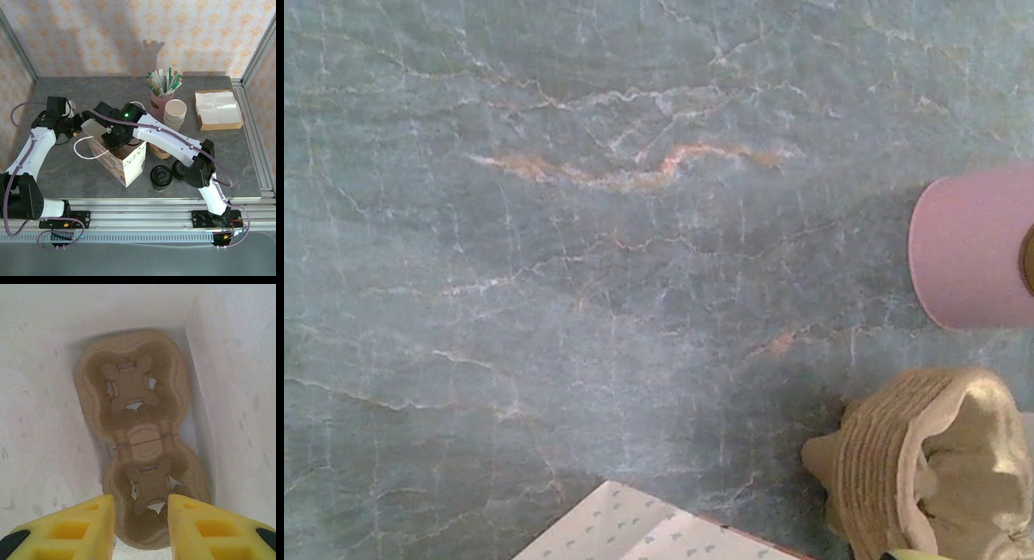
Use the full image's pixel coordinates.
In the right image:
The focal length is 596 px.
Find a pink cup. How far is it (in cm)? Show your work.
Position in the image: (999, 241)
Edges: (1005, 165), (1009, 326)
Span in the image = √((1009 − 1005)² + (326 − 165)²) = 161 px
Real span ≈ 9.7 cm
Distance from the camera = focal length × real span ÷ span in the image = 596 × 9.7 ÷ 161 = 35.9 cm
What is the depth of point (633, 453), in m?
0.275
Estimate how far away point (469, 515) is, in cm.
23.6
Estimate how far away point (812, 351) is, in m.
0.337
